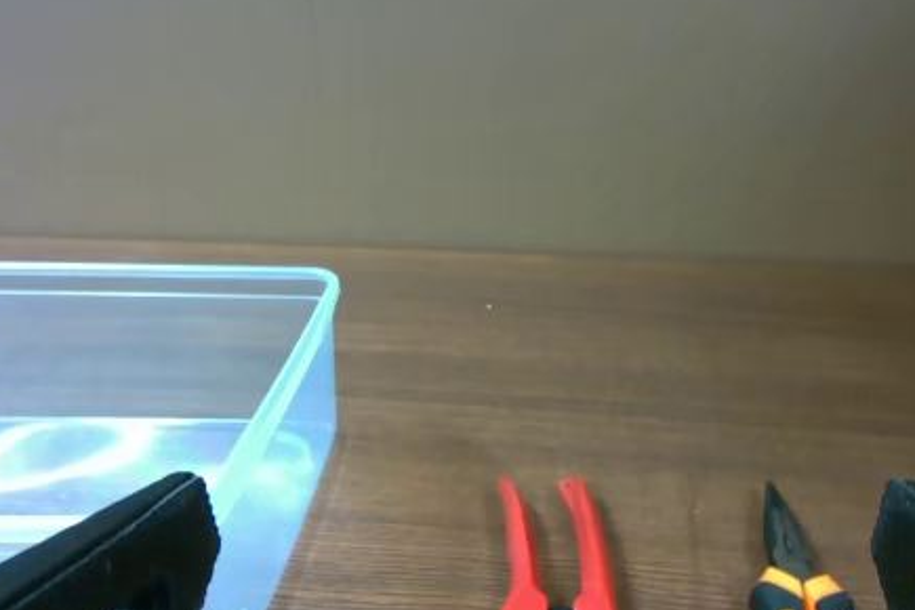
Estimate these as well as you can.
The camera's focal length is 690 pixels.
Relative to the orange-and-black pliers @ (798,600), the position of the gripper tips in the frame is higher.
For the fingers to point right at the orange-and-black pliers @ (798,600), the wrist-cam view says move down.
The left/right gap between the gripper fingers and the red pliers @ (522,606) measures 0.4 inches to the left.
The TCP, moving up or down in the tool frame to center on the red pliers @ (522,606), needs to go 6.8 inches down.
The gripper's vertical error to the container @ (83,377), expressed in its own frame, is 6.0 inches down.
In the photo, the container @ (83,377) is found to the left of the gripper.
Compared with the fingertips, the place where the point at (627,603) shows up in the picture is lower.
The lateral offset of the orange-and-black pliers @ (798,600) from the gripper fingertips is 4.0 inches to the right.
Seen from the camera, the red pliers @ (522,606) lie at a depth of 10.9 inches.
